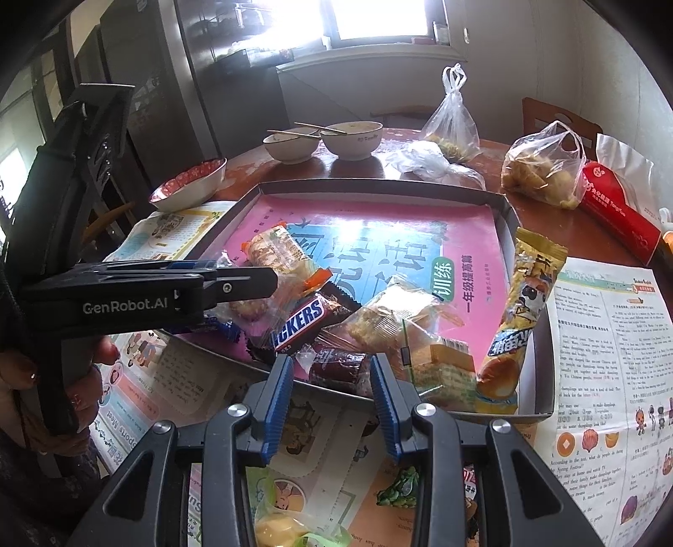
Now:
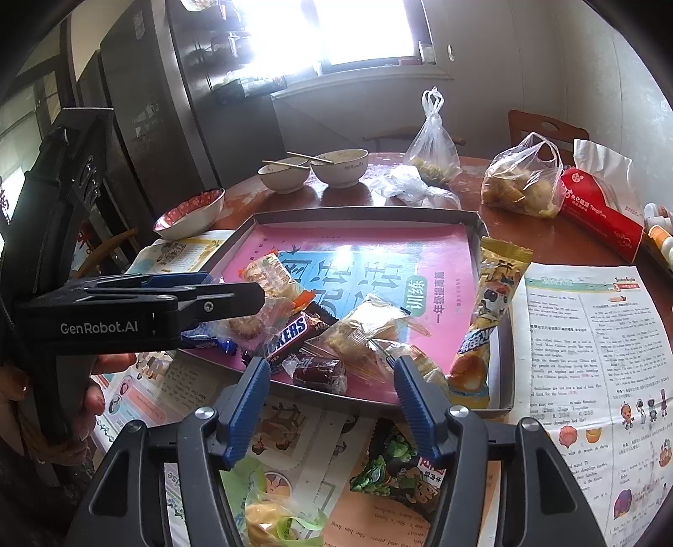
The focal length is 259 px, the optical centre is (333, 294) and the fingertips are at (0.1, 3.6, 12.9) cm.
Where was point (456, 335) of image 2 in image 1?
[487, 330]
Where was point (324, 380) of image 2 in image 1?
[348, 378]
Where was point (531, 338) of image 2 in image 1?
[559, 334]
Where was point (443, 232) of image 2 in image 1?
[467, 212]
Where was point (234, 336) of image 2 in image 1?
[235, 318]
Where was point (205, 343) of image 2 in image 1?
[203, 326]
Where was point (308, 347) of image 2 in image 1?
[325, 336]
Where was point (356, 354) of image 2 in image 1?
[386, 347]
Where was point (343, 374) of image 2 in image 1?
[368, 370]
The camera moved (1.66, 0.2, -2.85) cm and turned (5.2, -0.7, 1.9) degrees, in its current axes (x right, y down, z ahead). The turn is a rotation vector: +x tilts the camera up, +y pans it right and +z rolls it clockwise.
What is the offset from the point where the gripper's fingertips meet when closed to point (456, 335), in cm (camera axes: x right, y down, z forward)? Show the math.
Match in image 1: (487, 330)
Lens distortion: too large to triangulate
Depth ≈ 18.4 cm
Right of the camera ≈ 9.5 cm
Down from the camera ≈ 3.2 cm
From the fingertips = (right, down, depth) - fingertips = (9.5, 3.2, 18.4) - (0.1, 3.6, 12.9) = (9.4, -0.4, 5.5) cm
Between the fingers? no
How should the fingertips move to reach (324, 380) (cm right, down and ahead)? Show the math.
Match in image 1: (348, 378)
Lens distortion: small
Corrected for the turn = (348, 378) rotated by (-5.2, 0.7, -1.9) degrees = (355, 404)
Shift in x = 355 - 324 = 31 px
Pixels from centre = 355 - 333 = 22 px
Depth = (focal length * move right - pixels from centre * move ahead) / shift = (259 * 1.66 - 22 * (-2.85)) / 31 = (429.94 - (-62.7)) / 31 = 492.64 / 31 = 15.9 cm
Right of the camera ≈ -0.6 cm
Down from the camera ≈ 5.5 cm
From the fingertips = (right, down, depth) - fingertips = (-0.6, 5.5, 15.9) - (0.1, 3.6, 12.9) = (-0.7, 1.9, 3.0) cm
Between the fingers? no
